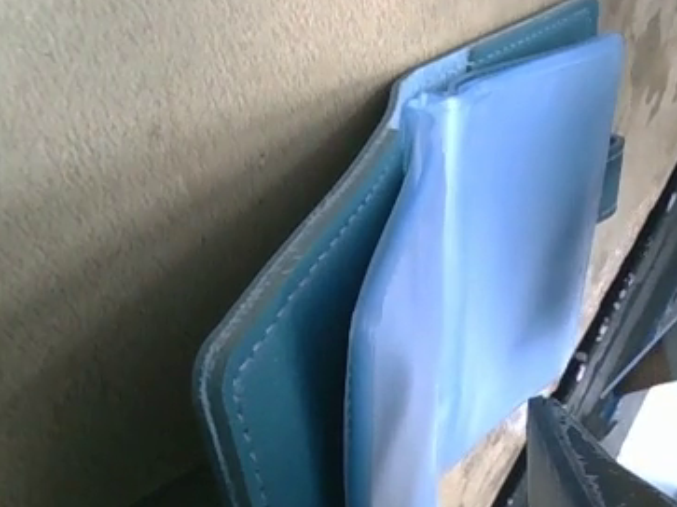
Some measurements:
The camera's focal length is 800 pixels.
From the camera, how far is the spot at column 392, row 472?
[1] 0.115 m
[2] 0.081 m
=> 1
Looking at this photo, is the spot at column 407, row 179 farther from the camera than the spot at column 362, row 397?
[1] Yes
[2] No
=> 1
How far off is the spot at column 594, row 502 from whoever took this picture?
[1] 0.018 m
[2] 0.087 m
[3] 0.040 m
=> 2
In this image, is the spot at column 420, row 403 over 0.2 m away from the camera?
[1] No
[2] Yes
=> 1
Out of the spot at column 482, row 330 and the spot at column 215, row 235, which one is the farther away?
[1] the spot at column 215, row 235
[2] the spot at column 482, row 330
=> 2
